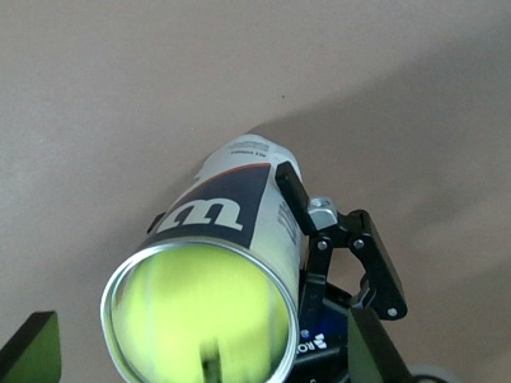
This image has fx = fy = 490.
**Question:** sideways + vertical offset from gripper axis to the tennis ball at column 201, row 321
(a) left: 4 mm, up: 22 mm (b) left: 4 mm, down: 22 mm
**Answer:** b

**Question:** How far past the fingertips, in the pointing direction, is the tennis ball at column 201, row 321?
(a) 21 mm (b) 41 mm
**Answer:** b

